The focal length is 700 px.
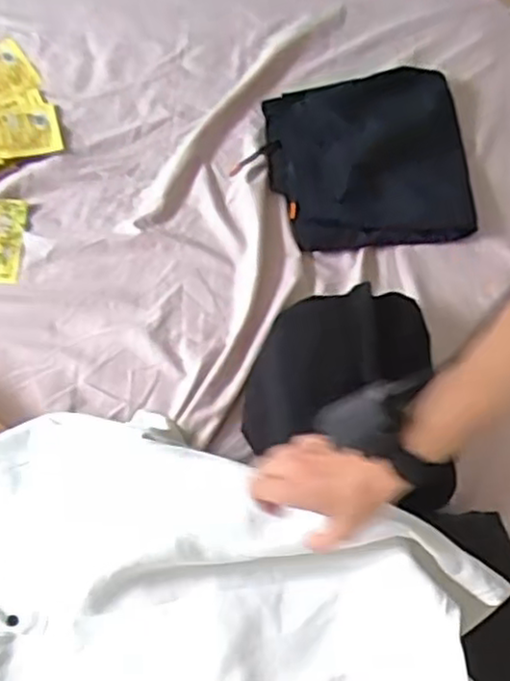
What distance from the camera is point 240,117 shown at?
1.060 m

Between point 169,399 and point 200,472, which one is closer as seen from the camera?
point 200,472

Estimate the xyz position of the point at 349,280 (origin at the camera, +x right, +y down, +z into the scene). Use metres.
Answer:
(0.122, -0.075, 0.933)

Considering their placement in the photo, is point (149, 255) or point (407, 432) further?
point (149, 255)

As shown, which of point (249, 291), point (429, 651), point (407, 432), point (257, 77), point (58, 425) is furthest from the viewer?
point (257, 77)

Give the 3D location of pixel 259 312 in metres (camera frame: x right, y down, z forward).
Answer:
(0.005, -0.034, 0.902)

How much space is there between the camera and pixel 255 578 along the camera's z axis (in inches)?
27.46

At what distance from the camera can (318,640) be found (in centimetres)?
67.7

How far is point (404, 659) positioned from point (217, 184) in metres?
0.673

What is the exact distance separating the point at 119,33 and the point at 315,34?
297mm

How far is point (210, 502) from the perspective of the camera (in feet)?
2.269

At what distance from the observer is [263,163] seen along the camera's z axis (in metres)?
1.021

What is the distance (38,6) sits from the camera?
1146mm

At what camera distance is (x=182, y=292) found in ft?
3.069

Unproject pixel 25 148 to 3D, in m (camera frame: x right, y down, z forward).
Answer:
(-0.326, -0.268, 1.015)

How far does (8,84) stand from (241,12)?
0.372 m

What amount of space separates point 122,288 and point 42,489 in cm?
31.4

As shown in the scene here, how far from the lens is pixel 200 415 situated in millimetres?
836

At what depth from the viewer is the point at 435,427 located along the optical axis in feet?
1.593

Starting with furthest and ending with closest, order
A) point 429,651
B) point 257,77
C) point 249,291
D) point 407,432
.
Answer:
point 257,77 → point 249,291 → point 429,651 → point 407,432

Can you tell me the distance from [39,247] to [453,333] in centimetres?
58.6

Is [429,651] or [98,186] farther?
[98,186]

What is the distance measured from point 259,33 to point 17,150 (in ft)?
1.397
